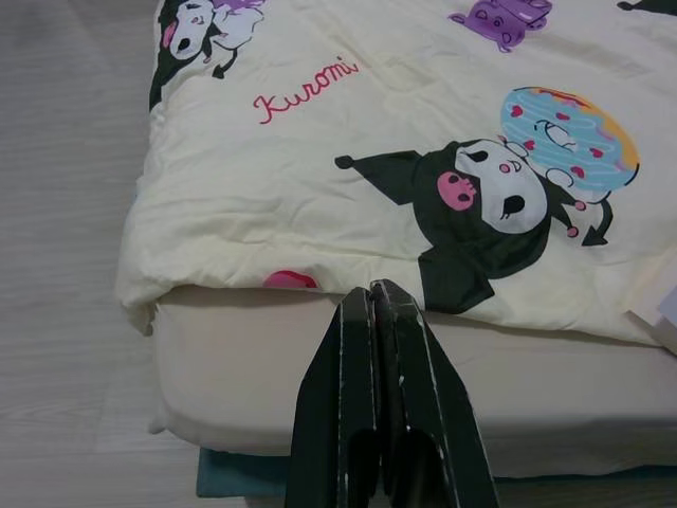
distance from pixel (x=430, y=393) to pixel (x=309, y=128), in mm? 413 mm
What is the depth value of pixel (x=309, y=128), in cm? 45.0 cm
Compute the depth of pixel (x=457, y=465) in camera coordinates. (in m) 0.061 m
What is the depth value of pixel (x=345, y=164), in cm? 41.8 cm
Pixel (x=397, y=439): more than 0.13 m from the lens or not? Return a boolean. false
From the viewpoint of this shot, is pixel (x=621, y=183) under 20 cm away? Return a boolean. false
